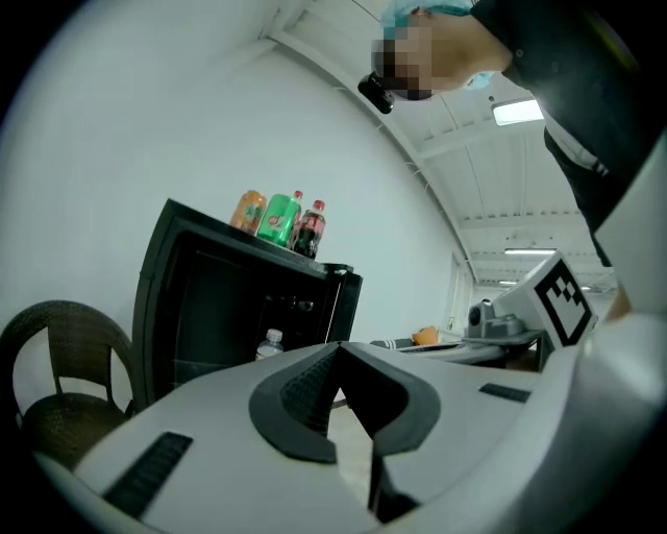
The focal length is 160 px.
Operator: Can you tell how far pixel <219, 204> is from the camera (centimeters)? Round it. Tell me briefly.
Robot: The distance from the camera to pixel <219, 204> is 63 centimeters.
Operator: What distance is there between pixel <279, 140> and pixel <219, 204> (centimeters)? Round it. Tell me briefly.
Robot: The estimated distance from pixel <219, 204> to pixel <279, 140> is 53 centimeters.
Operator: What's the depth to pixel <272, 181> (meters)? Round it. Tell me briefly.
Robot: From the viewpoint of this photo, pixel <272, 181> is 0.78 meters away.
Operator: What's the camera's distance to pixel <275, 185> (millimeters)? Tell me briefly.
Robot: The estimated depth of pixel <275, 185> from the camera is 789 millimeters.
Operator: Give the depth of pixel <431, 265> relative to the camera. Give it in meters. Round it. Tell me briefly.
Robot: Pixel <431, 265> lies at roughly 2.05 meters from the camera.
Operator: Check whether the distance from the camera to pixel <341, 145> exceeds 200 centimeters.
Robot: no
